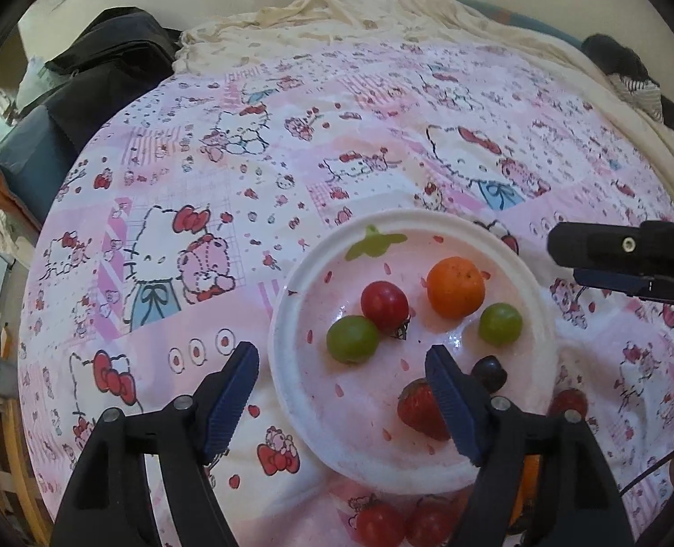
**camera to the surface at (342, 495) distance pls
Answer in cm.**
13

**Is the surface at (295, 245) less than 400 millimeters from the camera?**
yes

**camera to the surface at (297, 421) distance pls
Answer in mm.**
132

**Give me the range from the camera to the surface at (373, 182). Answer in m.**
0.23

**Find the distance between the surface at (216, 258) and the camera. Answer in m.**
0.19

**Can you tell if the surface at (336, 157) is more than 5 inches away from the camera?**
yes

